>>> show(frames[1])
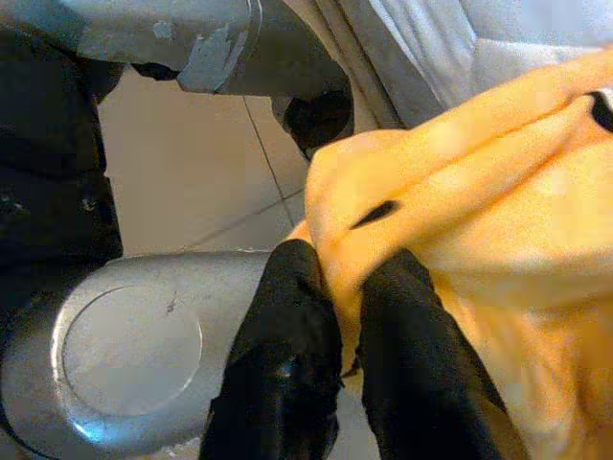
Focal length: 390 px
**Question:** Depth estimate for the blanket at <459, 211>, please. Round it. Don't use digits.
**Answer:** Eight centimetres.

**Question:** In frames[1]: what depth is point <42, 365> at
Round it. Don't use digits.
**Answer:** Sixteen centimetres.

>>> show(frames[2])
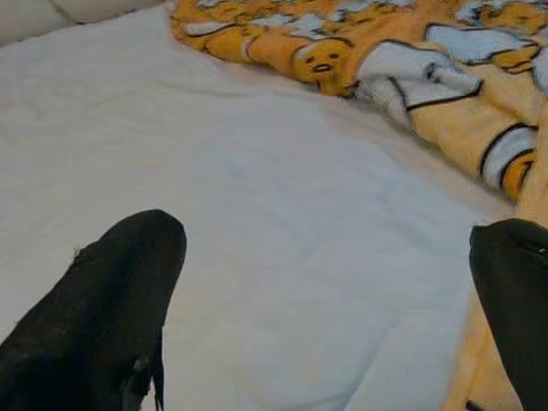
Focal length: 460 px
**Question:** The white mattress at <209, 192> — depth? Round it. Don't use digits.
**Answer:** Fifty-one centimetres.

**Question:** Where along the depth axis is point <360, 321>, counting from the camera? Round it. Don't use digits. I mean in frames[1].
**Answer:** Seven centimetres.

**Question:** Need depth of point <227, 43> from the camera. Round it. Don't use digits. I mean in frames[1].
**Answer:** Twenty-nine centimetres.

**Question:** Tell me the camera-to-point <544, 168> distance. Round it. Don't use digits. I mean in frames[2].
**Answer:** Thirty-six centimetres.

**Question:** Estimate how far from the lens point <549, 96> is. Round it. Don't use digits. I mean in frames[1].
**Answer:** Nine centimetres.

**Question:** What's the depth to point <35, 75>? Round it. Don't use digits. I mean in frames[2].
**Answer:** Ninety-three centimetres.

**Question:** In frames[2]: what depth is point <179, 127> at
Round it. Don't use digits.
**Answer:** Sixty-four centimetres.

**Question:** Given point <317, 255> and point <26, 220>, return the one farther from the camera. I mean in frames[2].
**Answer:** Point <26, 220>.

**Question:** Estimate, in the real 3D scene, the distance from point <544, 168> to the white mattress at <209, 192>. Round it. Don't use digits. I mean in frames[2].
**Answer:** Thirty-two centimetres.

